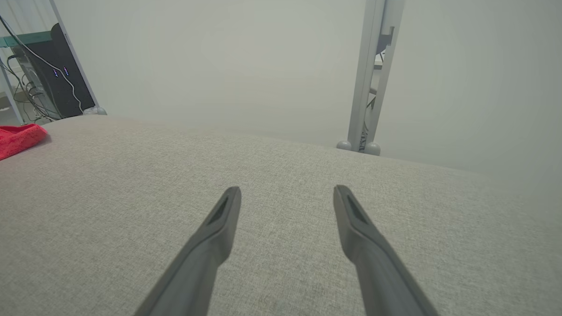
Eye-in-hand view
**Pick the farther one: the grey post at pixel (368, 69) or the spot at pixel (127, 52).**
the spot at pixel (127, 52)

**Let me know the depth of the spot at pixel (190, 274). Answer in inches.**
2.5 in

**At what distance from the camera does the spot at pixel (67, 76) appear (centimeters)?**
144.0 cm

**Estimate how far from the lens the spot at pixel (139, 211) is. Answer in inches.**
8.4 in

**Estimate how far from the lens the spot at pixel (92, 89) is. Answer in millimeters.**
907 mm

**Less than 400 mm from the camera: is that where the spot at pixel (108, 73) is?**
no

